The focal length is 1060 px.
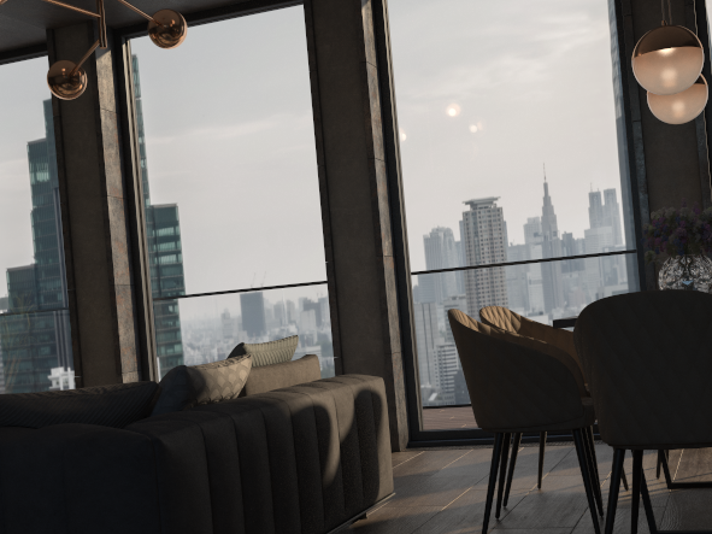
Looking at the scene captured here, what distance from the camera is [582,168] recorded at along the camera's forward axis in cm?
644

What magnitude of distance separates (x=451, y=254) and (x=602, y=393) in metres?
3.62

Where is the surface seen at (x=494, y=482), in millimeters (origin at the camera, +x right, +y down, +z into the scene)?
(491, 766, 3758)

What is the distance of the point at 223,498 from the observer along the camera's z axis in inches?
117

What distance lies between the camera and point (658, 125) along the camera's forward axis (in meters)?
6.04

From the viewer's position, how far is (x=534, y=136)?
257 inches

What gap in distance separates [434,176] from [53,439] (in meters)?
4.27

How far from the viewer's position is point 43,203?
7.71 meters

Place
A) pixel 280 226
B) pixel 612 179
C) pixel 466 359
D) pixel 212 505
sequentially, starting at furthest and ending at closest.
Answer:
pixel 280 226
pixel 612 179
pixel 466 359
pixel 212 505

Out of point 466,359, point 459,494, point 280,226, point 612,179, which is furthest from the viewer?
point 280,226

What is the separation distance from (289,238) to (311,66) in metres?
1.13

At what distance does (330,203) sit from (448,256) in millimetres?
812

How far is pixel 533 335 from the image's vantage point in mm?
4741

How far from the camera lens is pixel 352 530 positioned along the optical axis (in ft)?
13.6

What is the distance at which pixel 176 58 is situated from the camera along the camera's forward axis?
7.37 metres

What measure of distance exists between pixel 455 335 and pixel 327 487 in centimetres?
71

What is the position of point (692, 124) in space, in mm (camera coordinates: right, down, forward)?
(1861, -785, 5980)

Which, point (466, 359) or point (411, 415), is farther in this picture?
point (411, 415)

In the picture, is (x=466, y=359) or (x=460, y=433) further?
(x=460, y=433)

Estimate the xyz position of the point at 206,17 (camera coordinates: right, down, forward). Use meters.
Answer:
(-1.01, -1.68, 7.25)

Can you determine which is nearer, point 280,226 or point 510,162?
point 510,162

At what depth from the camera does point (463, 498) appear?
4671 mm

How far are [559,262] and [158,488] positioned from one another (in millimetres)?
4193
